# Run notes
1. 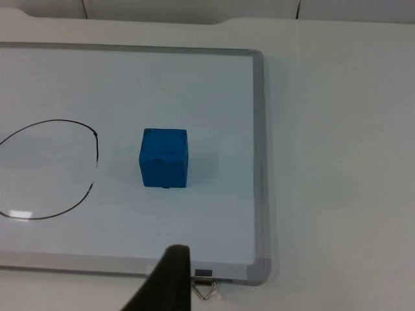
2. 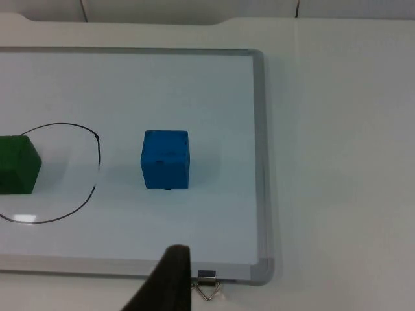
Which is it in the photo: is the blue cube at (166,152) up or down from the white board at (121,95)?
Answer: down
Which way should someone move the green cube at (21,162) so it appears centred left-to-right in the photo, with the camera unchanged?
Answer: right
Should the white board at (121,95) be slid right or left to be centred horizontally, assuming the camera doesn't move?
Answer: right
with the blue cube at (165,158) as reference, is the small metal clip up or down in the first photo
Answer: down
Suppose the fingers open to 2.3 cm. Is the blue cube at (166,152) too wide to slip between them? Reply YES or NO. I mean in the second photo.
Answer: YES.
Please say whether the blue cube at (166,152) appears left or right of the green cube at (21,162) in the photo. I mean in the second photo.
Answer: right
